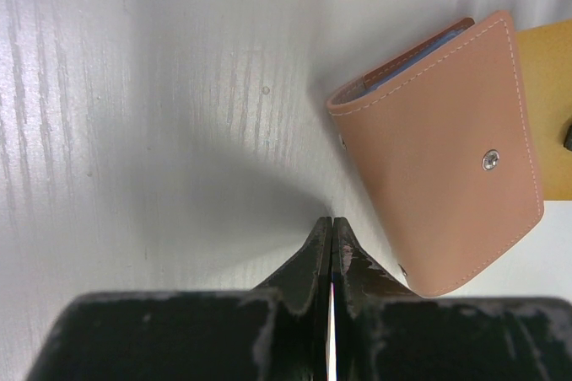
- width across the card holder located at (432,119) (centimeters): 7.1
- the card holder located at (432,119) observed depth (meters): 0.130
